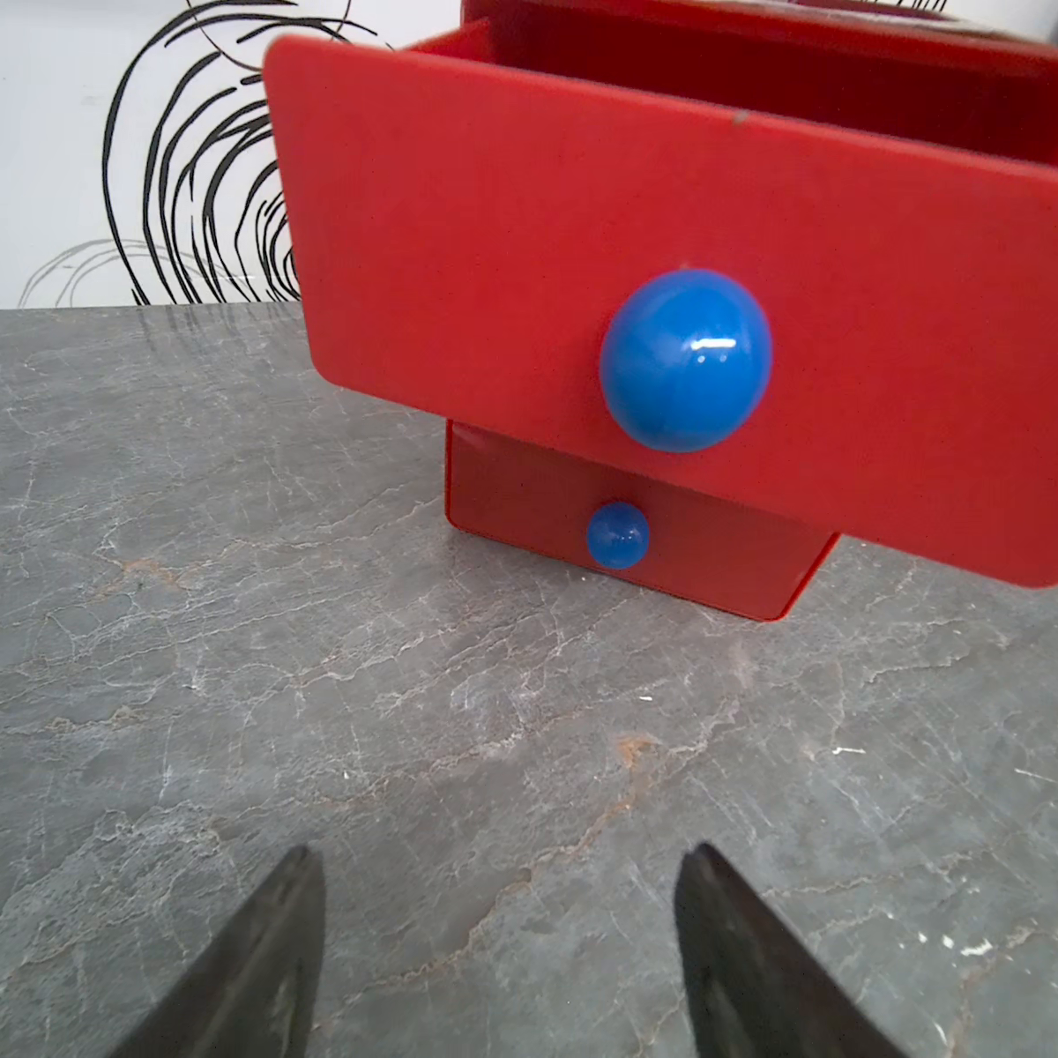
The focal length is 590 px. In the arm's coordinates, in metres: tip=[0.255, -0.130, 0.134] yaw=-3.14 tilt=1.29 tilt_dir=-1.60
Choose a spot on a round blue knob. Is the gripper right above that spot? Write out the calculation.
Round blue knob: at (688, 346)
Spot straight below the gripper: (442, 1037)
Offset right in the image ≈ 0.024 m
Offset up in the image ≈ 0.057 m
Image right, in the arm's axes = (cos(yaw), sin(yaw)) = (cos(-3.14), sin(-3.14)) = (-1.000, -0.002)
Image up, in the arm's axes = (-sin(yaw), cos(yaw)) = (0.002, -1.000)
Move = offset right * image right + offset up * image up = 0.024 * (-1.000, -0.002) + 0.057 * (0.002, -1.000) = (-0.024, -0.057) m
New position = tip + move = (0.255, -0.130) + (-0.024, -0.057) = (0.231, -0.187) m
Length of the move = sqrt((-0.024)^2 + (-0.057)^2) = 0.062 m
Lined up (within 0.02 m)? 0.062 >= 0.02, so no
